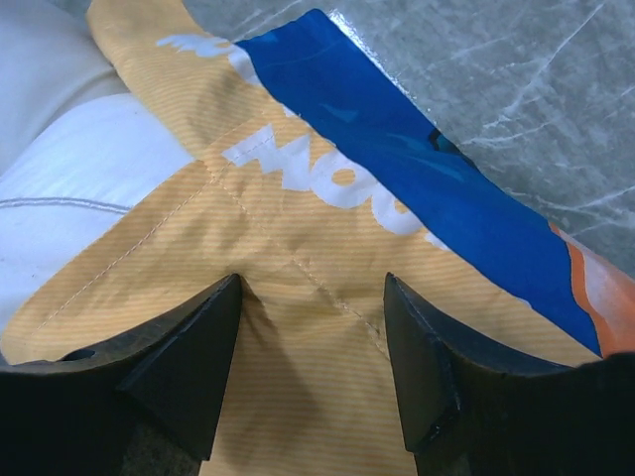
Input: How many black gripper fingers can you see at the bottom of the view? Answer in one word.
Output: Two
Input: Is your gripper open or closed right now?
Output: My gripper is open.
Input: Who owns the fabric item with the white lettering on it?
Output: I can't tell who owns it from a photo.
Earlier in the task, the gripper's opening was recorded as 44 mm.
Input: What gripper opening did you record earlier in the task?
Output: The gripper opening was recorded as 44 mm.
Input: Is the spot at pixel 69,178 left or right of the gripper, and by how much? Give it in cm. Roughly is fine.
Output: left by 10
